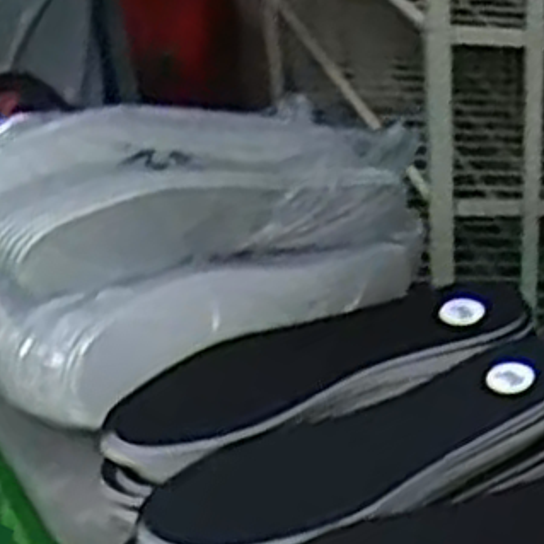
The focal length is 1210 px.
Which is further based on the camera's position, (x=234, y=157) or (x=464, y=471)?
(x=234, y=157)

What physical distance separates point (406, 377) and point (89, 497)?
234 millimetres

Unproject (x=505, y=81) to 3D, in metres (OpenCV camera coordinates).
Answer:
(0.415, -0.340, 2.150)

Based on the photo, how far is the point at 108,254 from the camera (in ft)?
2.439

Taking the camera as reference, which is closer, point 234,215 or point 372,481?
point 372,481

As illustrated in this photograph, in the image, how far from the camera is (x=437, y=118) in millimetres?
1684

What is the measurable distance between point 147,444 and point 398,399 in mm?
145

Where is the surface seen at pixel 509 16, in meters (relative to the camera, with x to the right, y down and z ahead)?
(0.330, -0.355, 1.687)

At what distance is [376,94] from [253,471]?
168.5 cm

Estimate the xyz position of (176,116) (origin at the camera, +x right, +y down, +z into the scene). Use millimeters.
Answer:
(-63, -104, 831)

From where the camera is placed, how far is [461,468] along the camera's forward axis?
0.662 meters

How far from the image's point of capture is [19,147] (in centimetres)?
78.1

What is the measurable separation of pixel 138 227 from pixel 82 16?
1.302m

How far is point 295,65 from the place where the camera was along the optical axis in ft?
9.195

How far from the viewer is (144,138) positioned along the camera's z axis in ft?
2.518

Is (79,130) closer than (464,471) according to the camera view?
No

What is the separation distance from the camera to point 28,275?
2.411 ft

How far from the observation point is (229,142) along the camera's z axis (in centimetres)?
82.0

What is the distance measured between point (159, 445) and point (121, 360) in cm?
9.0

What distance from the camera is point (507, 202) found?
169.8cm

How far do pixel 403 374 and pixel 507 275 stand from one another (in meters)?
1.368
